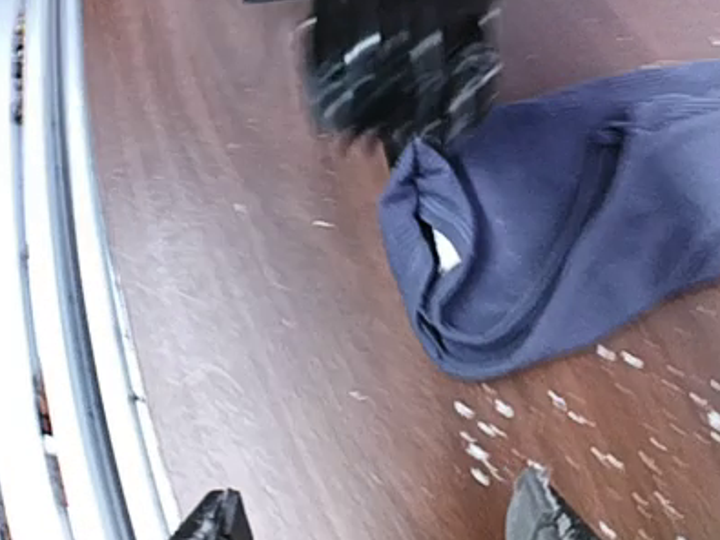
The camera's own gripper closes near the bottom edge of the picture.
- gripper-frame offset to the navy cloth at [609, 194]? Answer in centimetres. A rough figure will do.
= right 8, then up 0, then forward 13
